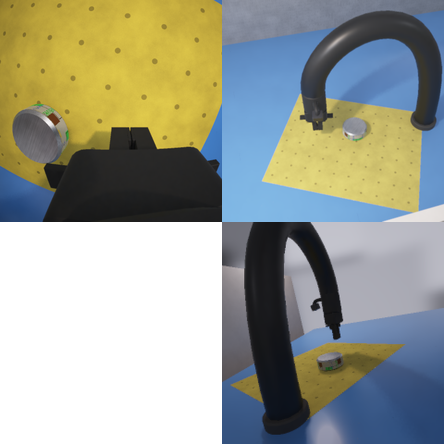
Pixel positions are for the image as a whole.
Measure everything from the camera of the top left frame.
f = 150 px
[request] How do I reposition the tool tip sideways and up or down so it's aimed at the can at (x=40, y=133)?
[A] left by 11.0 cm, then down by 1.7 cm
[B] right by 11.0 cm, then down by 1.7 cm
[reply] [A] left by 11.0 cm, then down by 1.7 cm
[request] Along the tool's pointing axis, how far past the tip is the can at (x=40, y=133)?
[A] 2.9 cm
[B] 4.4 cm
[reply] [A] 2.9 cm
